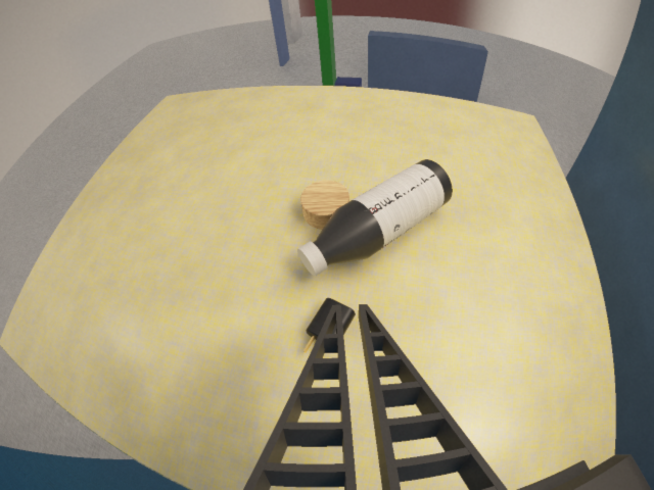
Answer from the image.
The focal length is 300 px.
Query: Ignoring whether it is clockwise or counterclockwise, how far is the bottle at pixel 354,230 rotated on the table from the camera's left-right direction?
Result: 35 deg.
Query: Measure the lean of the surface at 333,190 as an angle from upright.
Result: 90 deg.
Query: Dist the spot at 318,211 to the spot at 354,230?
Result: 0.06 meters.
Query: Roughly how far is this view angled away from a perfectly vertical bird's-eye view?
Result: 35 deg.
